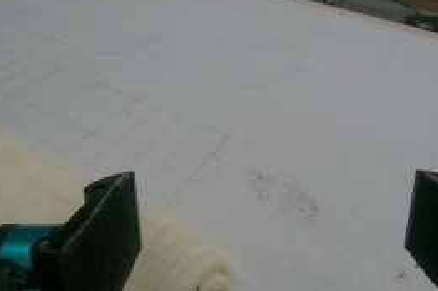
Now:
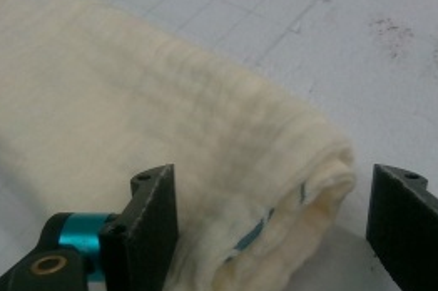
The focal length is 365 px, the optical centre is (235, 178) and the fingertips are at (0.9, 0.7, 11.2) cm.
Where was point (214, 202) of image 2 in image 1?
out of view
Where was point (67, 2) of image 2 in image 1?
[30, 164]
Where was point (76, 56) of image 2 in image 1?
[31, 206]
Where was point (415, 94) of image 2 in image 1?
[274, 223]
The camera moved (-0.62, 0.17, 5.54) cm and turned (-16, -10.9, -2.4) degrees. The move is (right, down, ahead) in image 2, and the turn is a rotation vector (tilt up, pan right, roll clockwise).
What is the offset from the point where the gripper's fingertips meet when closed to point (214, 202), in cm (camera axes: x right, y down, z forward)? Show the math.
Same point in image 1: out of view, so can't triangulate
Estimated depth: about 8.4 cm
Right of the camera = (x - centre x) * depth / focal length = (214 - 235) * 8.4 / 365 = -0.5 cm
Down from the camera = (y - centre y) * depth / focal length = (202 - 178) * 8.4 / 365 = 0.6 cm
Offset = (right, down, depth) - fingertips = (-0.5, 0.6, 8.4) - (0.9, 0.7, 11.2) = (-1.4, -0.1, -2.8) cm
If I closed now, would that point be between the fingertips? maybe
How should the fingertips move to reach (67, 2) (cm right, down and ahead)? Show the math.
Same point in image 1: (30, 164)
Lens distortion: small
With the camera's turn undone = (30, 164) rotated by (16, 10.9, 2.4) degrees = (109, 56)
Parallax in y = 56 - 2 = 54 px
Pixels from centre = 56 - 178 = -122 px
Depth = (focal length * move down - pixels from centre * move ahead) / parallax = (365 * 0.17 - (-122) * 5.54) / 54 = (62.05 - (-675.88)) / 54 = 737.93 / 54 = 13.7 cm
Right of the camera = (x - centre x) * depth / focal length = (67 - 235) * 13.7 / 365 = -6.3 cm
Down from the camera = (y - centre y) * depth / focal length = (2 - 178) * 13.7 / 365 = -6.6 cm
Offset = (right, down, depth) - fingertips = (-6.3, -6.6, 13.7) - (0.9, 0.7, 11.2) = (-7.2, -7.3, 2.5) cm
If I closed now, would that point be between the fingertips? no
